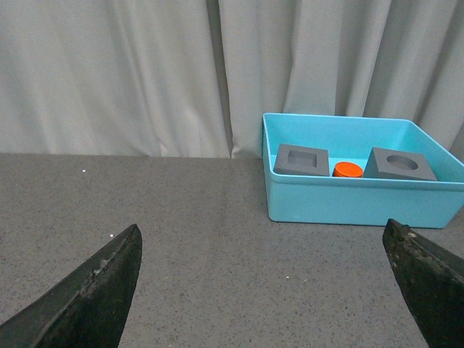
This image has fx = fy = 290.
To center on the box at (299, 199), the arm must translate right.
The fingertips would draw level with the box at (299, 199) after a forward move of 297 mm.
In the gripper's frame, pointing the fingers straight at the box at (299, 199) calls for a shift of 96 mm right and 187 mm down.
